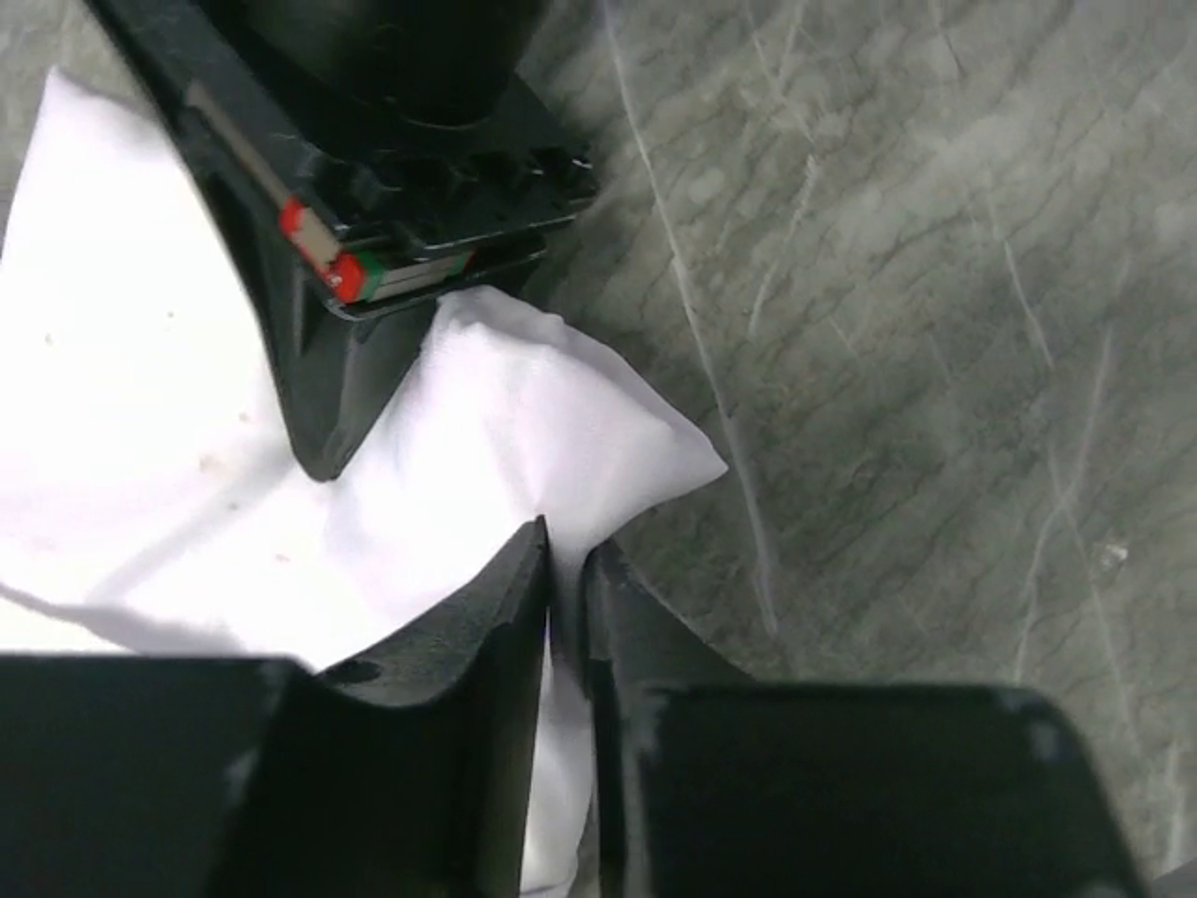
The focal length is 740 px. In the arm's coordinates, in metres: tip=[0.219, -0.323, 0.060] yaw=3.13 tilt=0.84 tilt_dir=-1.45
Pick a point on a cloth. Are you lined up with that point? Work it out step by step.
Cloth: pixel (163, 522)
Going straight down, the gripper lands at: (566, 540)
Offset right in the picture ≈ -0.123 m
Offset up in the picture ≈ -0.005 m (as if seen from straight overhead; perspective puts the point's pixel above the landing spot)
Picture right, in the arm's axes = (cos(yaw), sin(yaw)) = (cos(3.13), sin(3.13)) = (-1.000, 0.012)
Picture up, in the arm's axes = (-sin(yaw), cos(yaw)) = (-0.012, -1.000)
Move = offset right × picture right + offset up × picture up = -0.123 × (-1.000, 0.012) + (-0.005) × (-0.012, -1.000) = (0.123, 0.004) m
Goal = tip + move = (0.219, -0.323) + (0.123, 0.004) = (0.342, -0.319) m
Length of the move = √(0.123² + 0.004²) = 0.123 m
Lined up (within 0.02 m)? 0.123 ≥ 0.02, so no
